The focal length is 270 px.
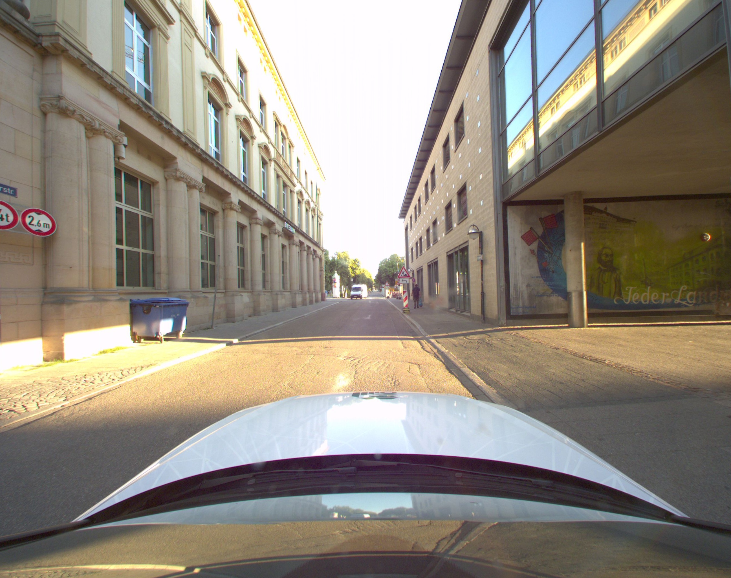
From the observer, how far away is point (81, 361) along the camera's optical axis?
622 cm

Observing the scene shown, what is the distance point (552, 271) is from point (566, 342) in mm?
3678

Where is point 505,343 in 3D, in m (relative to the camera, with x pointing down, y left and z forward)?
(1.38, -3.35, 6.78)

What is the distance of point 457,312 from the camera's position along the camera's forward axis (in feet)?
46.1

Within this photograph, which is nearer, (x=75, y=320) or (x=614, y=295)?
(x=75, y=320)

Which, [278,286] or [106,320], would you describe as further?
[278,286]

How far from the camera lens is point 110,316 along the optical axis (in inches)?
284

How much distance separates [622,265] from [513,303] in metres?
3.85

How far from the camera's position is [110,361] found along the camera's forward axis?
6.33 metres

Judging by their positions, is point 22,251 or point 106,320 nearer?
point 22,251

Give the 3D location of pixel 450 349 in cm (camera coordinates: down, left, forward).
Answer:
(154, -199, 684)

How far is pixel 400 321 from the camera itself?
13374 mm

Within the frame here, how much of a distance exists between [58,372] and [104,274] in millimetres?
2821

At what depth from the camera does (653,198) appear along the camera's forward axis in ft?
30.3

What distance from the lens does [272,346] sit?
313 inches

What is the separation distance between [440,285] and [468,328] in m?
8.41

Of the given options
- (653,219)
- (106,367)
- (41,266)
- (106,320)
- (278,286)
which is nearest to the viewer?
(106,367)

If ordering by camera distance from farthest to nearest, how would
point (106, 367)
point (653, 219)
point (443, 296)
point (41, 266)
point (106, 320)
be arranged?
point (443, 296) > point (653, 219) > point (106, 320) > point (41, 266) > point (106, 367)

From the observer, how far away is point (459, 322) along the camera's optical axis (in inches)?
434

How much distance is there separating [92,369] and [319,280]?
28723 millimetres

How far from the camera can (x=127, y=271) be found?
8669 millimetres

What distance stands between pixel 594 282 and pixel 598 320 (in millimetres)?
1290

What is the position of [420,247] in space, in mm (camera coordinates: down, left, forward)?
(-3649, -4699, 25516)
